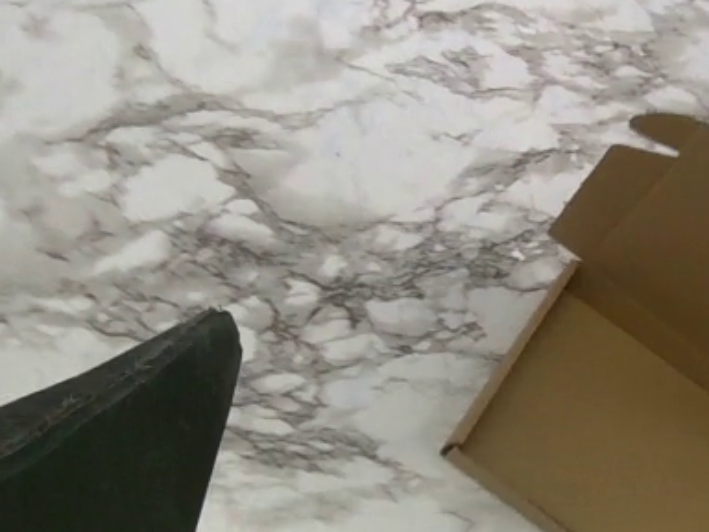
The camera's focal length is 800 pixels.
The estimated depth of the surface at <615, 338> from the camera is 46.4 cm.
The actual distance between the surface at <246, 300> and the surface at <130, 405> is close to 33.8 cm.
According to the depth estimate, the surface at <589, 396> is 44.8 cm from the camera.
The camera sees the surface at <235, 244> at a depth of 46.4 cm.
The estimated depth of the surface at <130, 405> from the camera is 11.4 cm.
